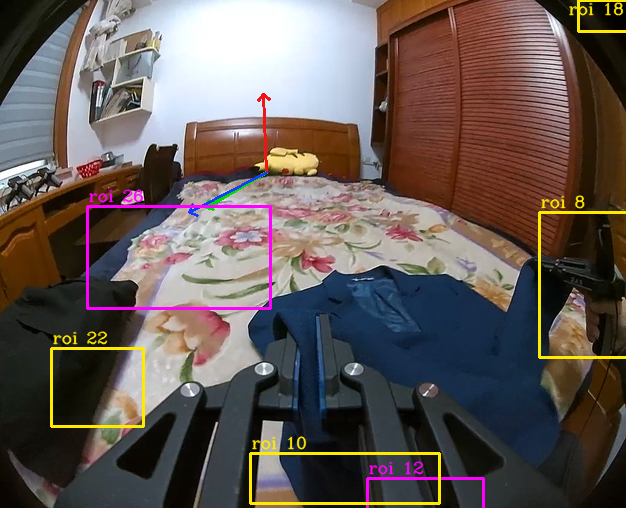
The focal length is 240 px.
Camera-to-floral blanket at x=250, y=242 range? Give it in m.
approximately 0.68 metres
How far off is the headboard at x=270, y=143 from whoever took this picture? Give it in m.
approximately 1.72 metres
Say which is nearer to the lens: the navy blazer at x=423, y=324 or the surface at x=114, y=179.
the navy blazer at x=423, y=324
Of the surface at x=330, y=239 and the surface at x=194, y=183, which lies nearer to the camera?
the surface at x=330, y=239
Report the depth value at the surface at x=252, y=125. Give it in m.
approximately 1.66 metres
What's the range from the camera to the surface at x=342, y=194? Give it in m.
approximately 1.40 metres
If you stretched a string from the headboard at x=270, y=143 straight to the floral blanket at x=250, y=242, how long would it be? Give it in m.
approximately 1.37 metres
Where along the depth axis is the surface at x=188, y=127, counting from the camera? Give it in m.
approximately 1.53 metres
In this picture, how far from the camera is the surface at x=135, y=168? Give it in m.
approximately 1.44 metres
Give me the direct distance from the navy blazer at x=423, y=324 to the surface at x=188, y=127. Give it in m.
approximately 2.02 metres
